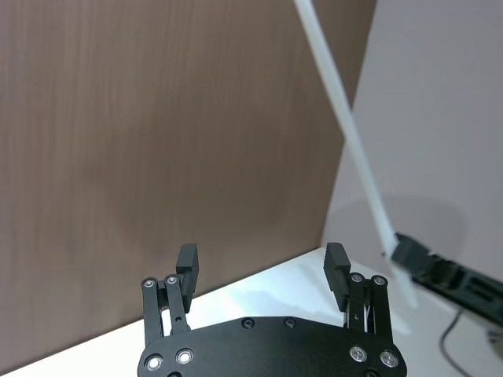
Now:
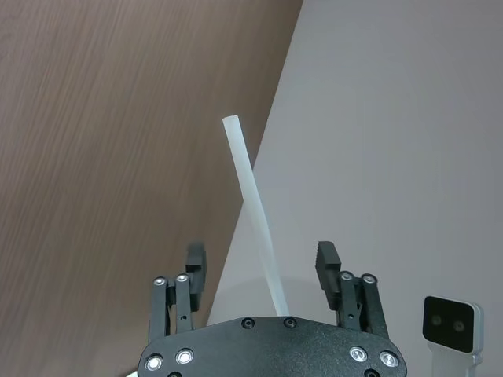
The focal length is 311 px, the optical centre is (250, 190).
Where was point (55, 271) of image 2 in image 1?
[187, 182]
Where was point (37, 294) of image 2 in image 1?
[178, 200]
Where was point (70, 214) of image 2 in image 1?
[191, 134]
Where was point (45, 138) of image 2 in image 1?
[164, 69]
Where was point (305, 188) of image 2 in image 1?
[419, 96]
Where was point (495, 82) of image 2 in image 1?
out of view
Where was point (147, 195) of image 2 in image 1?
[252, 116]
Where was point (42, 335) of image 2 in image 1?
[186, 232]
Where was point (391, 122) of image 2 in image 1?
out of view
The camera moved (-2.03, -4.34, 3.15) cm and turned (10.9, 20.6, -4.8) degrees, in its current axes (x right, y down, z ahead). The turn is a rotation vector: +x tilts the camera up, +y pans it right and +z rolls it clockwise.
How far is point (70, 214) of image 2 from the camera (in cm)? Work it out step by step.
In image 1: (191, 134)
Lens distortion: small
With the camera's turn undone = (191, 134) rotated by (-10.9, -20.6, 4.8) degrees = (66, 180)
Disparity in y = 180 − 214 = -34 px
Pixels from centre = 180 − 190 = -10 px
Depth = (focal length × move down − pixels from centre × move ahead) / disparity = (311 × (-4.34) − (-10) × 3.15) / (-34) = (-1349.74 − (-31.5)) / (-34) = -1318.24 / (-34) = 38.8 cm
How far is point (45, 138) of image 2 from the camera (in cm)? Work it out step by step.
In image 1: (164, 69)
Lens distortion: small
With the camera's turn undone = (164, 69) rotated by (-10.9, -20.6, 4.8) degrees = (44, 106)
Disparity in y = 106 − 138 = -32 px
Pixels from centre = 106 − 190 = -84 px
Depth = (focal length × move down − pixels from centre × move ahead) / disparity = (311 × (-4.34) − (-84) × 3.15) / (-32) = (-1349.74 − (-264.6)) / (-32) = -1085.14 / (-32) = 33.9 cm
